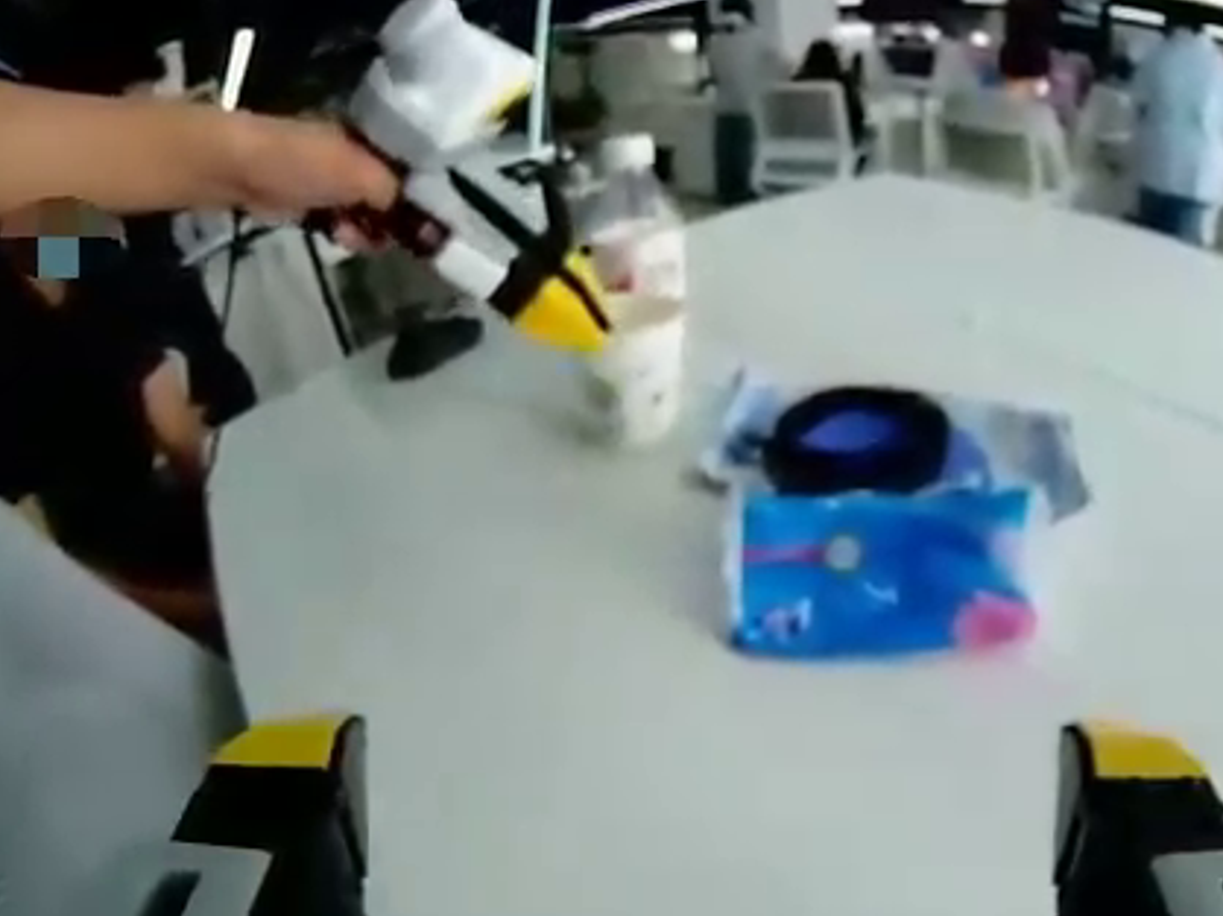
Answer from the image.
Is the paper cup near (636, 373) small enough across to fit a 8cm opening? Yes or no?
Yes
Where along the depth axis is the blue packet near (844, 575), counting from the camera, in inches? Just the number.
10.4
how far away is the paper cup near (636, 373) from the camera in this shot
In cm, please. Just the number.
36.6
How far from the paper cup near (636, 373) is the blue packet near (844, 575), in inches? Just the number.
6.9
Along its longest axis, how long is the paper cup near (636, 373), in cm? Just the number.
9.3
